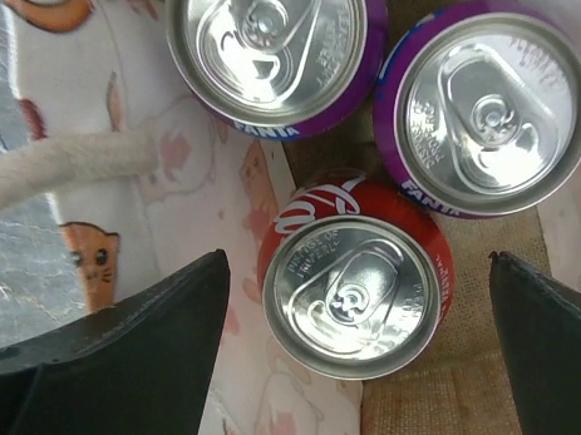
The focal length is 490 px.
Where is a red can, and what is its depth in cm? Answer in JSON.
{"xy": [357, 261], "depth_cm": 14.5}
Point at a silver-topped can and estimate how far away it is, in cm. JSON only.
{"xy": [276, 4], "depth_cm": 12.8}
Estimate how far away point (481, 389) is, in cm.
23.8
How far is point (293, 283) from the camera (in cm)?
14.8
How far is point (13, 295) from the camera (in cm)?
28.3
